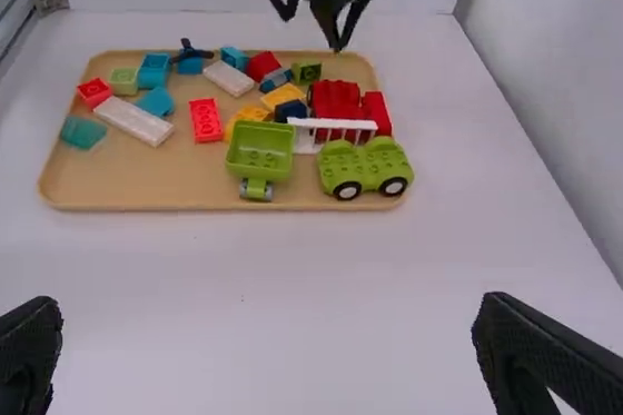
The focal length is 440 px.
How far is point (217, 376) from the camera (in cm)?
33.4
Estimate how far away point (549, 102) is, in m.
0.53
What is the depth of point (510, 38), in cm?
60.6
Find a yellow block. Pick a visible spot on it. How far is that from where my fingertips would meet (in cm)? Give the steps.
Where the fingertips would meet: pixel (271, 319), depth ≈ 9.5 cm
Yellow block: pixel (287, 92), depth ≈ 52.6 cm
Ahead = object depth - fingertip depth = 52.6 - 9.5 = 43.1 cm
Right of the fingertips ≈ 2.2 cm
Down from the fingertips ≈ -11.5 cm
Total distance = √(ahead² + right² + down²) = √(43.1² + 2.2² + (-11.5)²) = 44.7 cm
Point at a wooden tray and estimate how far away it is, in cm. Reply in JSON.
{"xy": [125, 174], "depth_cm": 46.2}
